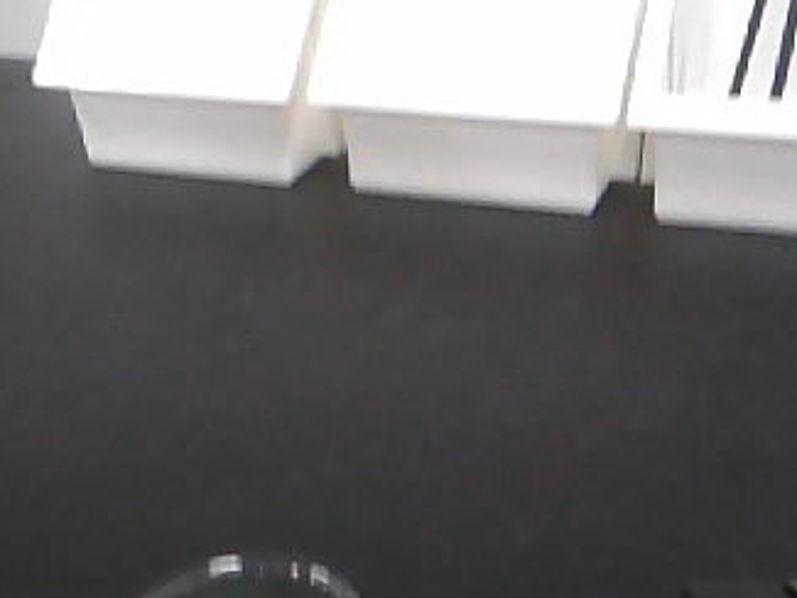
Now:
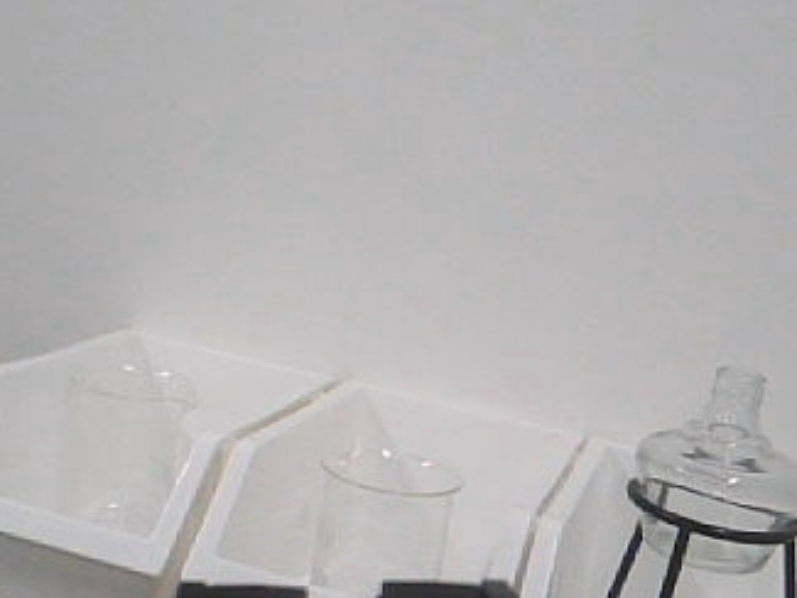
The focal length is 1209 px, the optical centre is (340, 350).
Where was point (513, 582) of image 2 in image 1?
[634, 35]
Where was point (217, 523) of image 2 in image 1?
[332, 44]
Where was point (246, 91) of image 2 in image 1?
out of view
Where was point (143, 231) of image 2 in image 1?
out of view
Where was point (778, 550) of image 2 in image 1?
out of view
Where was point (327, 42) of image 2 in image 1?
out of view
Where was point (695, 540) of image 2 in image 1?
out of view
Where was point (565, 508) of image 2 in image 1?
out of view
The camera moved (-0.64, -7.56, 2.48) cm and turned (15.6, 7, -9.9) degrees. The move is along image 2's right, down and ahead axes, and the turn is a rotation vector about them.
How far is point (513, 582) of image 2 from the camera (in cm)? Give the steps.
Match in image 1: (634, 35)
Lens distortion: small
Corrected for the turn = (634, 35) rotated by (-15.6, -7, 9.9) degrees = (495, 413)
Parallax in y = 413 − 582 = -169 px
Pixels from centre = 413 − 350 = 63 px
Depth = (focal length × move down − pixels from centre × move ahead) ÷ parallax = (1209 × (-7.56) − 63 × 2.48) ÷ (-169) = (-9140.04 − 156.24) ÷ (-169) = -9296.28 ÷ (-169) = 55.0 cm
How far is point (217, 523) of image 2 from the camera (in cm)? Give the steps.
Match in image 1: (332, 44)
Lens distortion: small
Corrected for the turn = (332, 44) rotated by (-15.6, -7, 9.9) degrees = (209, 368)
Parallax in y = 368 − 523 = -155 px
Pixels from centre = 368 − 350 = 18 px
Depth = (focal length × move down − pixels from centre × move ahead) ÷ parallax = (1209 × (-7.56) − 18 × 2.48) ÷ (-155) = (-9140.04 − 44.64) ÷ (-155) = -9184.68 ÷ (-155) = 59.3 cm
